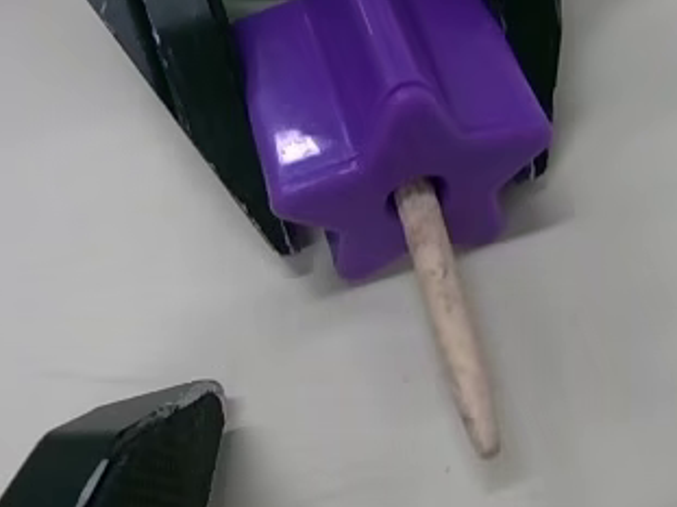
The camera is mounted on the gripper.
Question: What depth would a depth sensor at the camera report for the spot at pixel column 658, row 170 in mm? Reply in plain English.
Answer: 113 millimetres.

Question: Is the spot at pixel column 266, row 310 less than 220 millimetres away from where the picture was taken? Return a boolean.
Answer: True

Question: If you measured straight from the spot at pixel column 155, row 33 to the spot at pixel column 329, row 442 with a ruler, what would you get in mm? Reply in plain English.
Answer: Estimated: 50 millimetres.

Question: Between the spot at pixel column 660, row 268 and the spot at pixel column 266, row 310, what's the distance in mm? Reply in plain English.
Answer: I get 51 millimetres.

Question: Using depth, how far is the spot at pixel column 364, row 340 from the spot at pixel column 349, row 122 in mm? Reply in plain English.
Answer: Roughly 28 millimetres in a straight line.

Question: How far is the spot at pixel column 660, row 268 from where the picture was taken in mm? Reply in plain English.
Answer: That's 106 millimetres.

